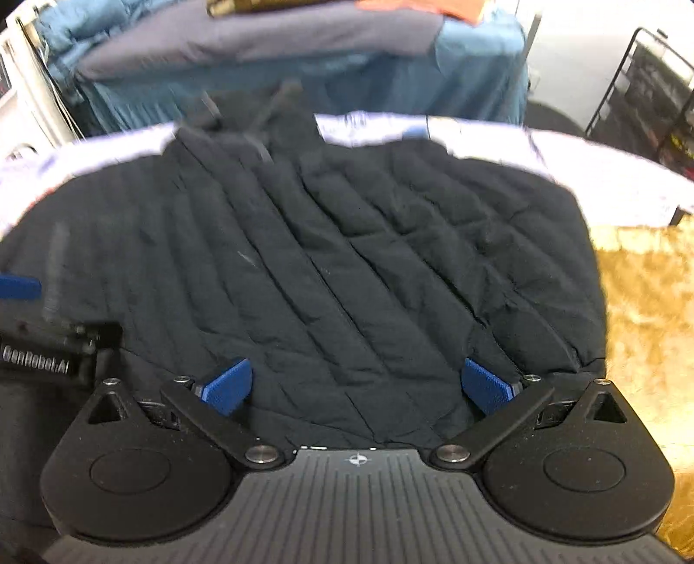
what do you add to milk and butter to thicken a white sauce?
flour

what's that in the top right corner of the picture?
a black wire rack

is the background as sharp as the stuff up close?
no, it's blurrier

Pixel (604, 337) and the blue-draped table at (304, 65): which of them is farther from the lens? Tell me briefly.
I'd go with the blue-draped table at (304, 65).

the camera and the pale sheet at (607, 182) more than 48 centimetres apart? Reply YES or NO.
NO.

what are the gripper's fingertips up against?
black quilted fabric

